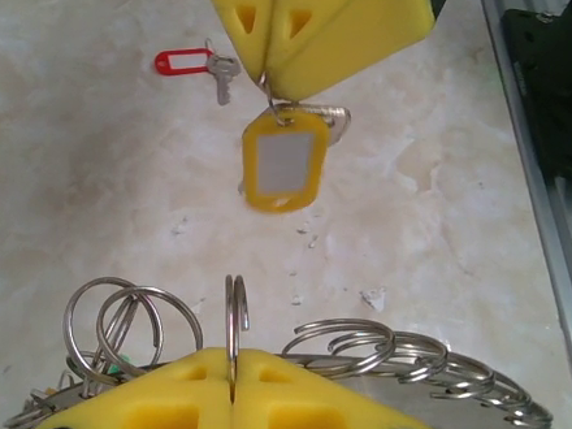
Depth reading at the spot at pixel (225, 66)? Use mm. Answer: 382 mm
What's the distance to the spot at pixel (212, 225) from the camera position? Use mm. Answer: 298 mm
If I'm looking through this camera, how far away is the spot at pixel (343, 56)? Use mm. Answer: 110 mm
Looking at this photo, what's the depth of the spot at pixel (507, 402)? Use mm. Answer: 125 mm
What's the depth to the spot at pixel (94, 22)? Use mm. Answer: 397 mm
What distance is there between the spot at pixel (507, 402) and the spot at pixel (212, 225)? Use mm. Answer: 200 mm
